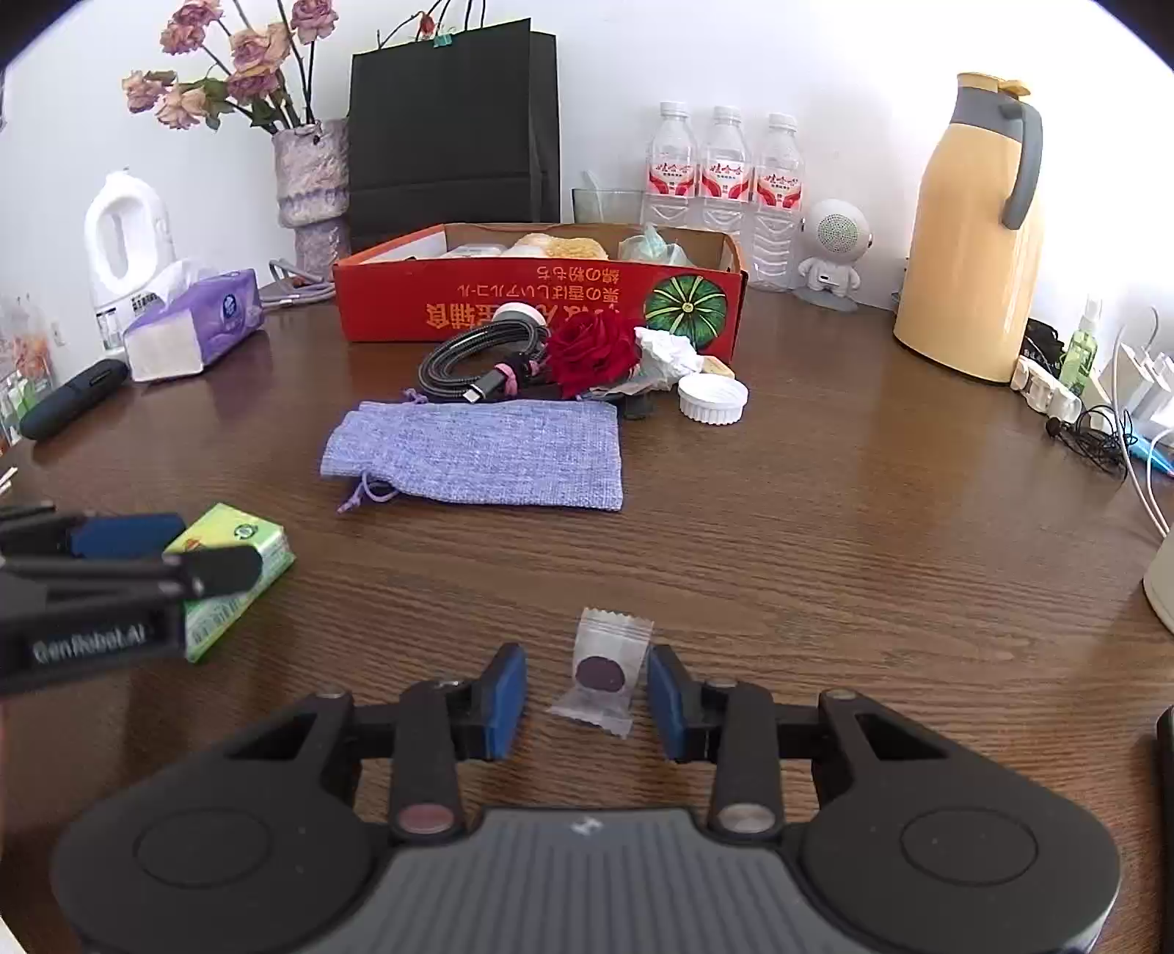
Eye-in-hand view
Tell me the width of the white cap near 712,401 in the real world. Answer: 4.0 cm
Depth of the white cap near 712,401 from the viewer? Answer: It's roughly 29.6 cm from the lens.
